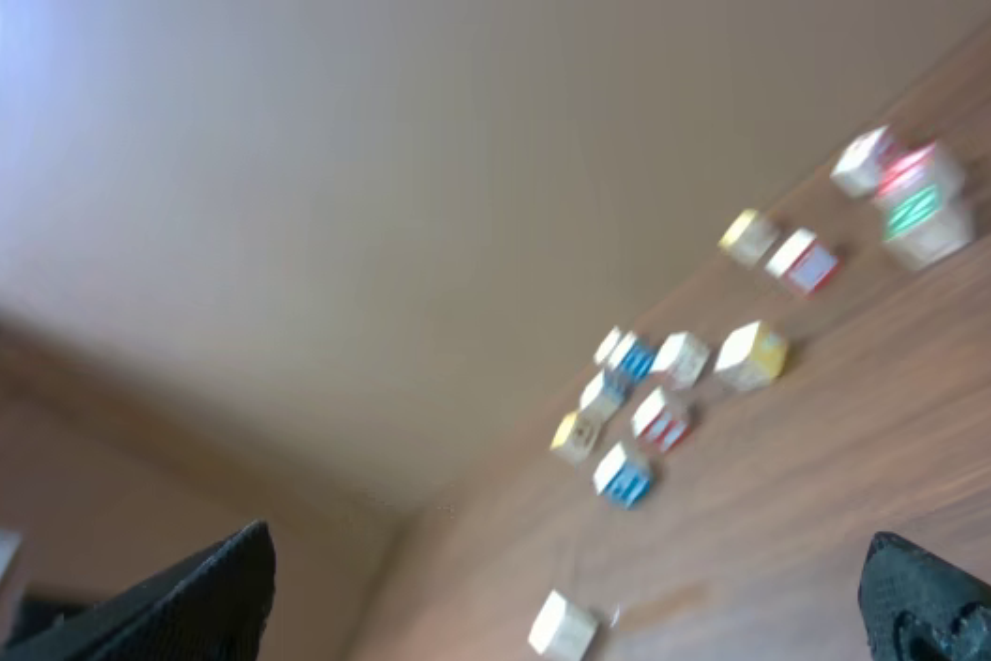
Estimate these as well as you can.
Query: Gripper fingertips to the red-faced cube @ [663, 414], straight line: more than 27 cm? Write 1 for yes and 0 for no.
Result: 1
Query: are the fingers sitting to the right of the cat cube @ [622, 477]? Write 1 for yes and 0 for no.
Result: 0
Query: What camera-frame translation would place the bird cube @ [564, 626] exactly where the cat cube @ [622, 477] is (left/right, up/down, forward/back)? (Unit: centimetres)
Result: right: 4.4, then up: 8.5, then forward: 6.1
